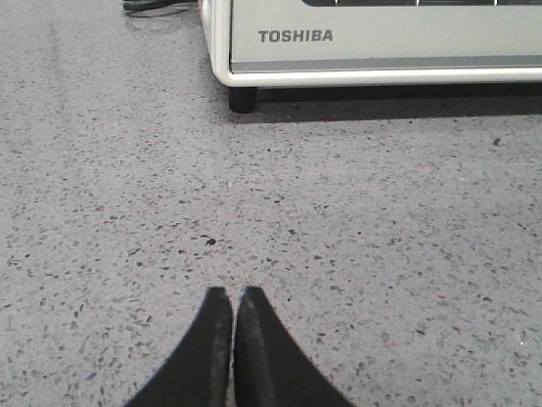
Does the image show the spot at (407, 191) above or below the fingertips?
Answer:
above
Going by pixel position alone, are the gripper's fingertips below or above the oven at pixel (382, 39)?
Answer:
below
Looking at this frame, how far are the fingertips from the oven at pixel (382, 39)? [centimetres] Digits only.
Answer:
19.6
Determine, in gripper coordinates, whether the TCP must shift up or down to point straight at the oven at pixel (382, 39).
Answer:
up
